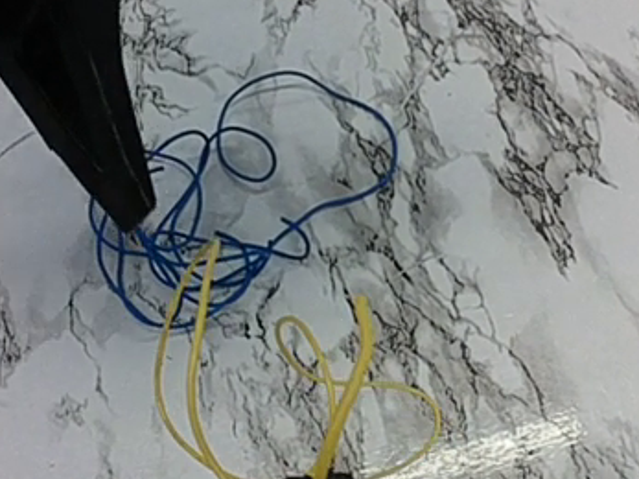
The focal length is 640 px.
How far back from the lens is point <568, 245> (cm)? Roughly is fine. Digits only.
29
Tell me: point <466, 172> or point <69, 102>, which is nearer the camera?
point <69, 102>
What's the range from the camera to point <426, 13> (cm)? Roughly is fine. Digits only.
35
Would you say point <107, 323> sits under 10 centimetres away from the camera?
No.
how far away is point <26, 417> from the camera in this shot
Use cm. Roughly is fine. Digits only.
26
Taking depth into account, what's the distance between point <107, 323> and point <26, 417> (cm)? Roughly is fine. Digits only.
6
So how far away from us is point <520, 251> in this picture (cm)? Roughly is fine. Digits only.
29
